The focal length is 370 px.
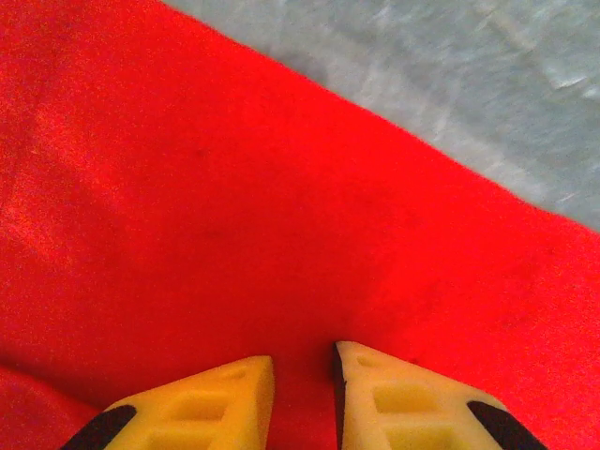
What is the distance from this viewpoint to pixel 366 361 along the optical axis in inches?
3.21

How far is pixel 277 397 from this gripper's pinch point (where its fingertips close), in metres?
0.013

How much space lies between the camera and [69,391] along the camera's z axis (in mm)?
92

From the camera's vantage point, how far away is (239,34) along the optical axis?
2.86 inches

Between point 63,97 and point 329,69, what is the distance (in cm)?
5.4

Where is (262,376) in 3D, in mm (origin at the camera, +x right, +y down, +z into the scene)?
(-7, 33, 80)

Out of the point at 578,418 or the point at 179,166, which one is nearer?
the point at 179,166

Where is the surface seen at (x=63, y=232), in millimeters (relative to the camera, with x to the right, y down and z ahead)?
(-52, 1, 81)

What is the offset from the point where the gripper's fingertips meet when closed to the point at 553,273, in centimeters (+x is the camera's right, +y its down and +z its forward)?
(6.6, -2.2, 0.1)

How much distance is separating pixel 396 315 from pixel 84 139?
8.1cm

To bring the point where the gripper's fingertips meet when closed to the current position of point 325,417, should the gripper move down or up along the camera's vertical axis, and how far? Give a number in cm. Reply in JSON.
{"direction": "down", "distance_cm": 1.7}

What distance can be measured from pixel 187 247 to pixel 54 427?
2.31 inches

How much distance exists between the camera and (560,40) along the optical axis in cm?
7.9

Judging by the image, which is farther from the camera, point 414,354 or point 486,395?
point 414,354

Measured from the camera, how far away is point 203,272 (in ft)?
0.284

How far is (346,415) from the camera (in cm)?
6.8

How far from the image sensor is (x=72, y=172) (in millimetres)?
78

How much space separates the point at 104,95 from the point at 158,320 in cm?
5.2

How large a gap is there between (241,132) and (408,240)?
0.045m

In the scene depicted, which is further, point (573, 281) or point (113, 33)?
point (573, 281)

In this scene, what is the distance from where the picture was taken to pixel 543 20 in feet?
0.255

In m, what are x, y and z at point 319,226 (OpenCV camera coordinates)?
(0.005, 0.000, 0.085)

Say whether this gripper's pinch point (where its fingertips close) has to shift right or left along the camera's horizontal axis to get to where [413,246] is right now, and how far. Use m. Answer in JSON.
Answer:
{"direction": "right", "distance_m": 0.027}

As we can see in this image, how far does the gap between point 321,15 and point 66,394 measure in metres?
0.107

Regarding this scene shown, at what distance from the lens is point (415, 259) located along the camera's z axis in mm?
88
